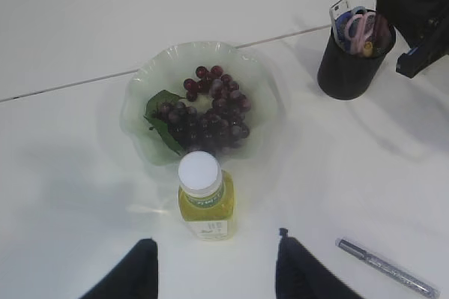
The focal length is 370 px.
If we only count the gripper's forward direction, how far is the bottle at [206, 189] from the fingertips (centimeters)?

20.1 cm

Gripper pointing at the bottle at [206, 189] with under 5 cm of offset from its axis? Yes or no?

no

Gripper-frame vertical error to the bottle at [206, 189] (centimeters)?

6.3 cm down

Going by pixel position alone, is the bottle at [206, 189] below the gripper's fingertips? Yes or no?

no

